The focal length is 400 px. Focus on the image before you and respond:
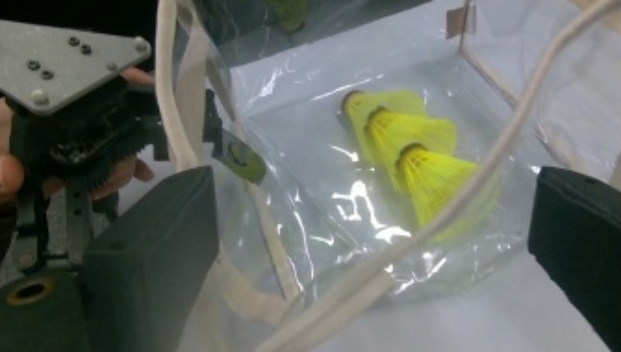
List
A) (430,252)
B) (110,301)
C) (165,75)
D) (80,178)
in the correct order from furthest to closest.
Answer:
(430,252), (80,178), (165,75), (110,301)

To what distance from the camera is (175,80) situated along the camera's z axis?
7.71 inches

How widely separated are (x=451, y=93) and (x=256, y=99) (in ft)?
0.62

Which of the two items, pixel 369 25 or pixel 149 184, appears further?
pixel 369 25

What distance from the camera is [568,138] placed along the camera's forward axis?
12.45 inches

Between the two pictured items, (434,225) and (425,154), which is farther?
(425,154)

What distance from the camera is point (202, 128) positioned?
0.782ft

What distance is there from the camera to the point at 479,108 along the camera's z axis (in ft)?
1.16

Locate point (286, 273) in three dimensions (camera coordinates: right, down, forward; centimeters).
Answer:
(-1.6, 6.8, 28.7)

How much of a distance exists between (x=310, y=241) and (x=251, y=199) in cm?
6.3

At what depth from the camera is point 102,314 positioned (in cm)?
6.6

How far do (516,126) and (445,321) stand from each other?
0.577 ft

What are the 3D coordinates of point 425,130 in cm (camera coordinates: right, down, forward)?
(8.5, -3.4, 29.2)

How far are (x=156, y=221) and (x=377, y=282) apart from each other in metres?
0.08

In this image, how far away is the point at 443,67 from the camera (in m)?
0.39

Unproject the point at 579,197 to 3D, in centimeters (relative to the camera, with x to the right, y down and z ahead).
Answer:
(5.5, 0.4, 7.9)

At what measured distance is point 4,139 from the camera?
222 mm

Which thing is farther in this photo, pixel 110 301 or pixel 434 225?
pixel 434 225

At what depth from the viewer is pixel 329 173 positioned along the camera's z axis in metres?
0.34

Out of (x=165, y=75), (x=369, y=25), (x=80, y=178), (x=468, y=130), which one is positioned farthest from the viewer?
(x=369, y=25)

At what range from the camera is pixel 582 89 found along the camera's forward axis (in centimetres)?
34.5

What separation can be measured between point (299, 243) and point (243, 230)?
0.156ft

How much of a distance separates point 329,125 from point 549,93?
0.20 m
